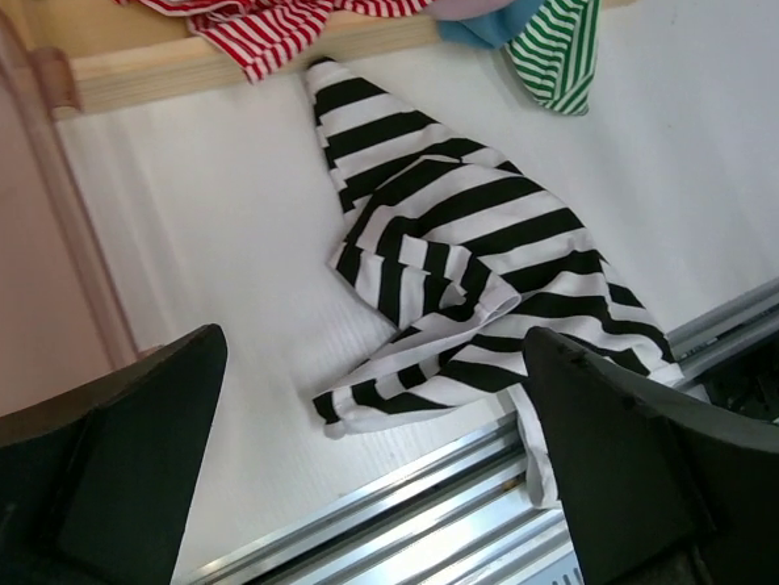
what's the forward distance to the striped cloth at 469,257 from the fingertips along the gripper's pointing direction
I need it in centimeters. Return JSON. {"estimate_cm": 18.0}
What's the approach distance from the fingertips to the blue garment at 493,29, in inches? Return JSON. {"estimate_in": 13.9}
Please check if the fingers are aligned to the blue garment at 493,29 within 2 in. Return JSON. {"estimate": false}
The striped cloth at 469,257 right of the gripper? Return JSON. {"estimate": true}
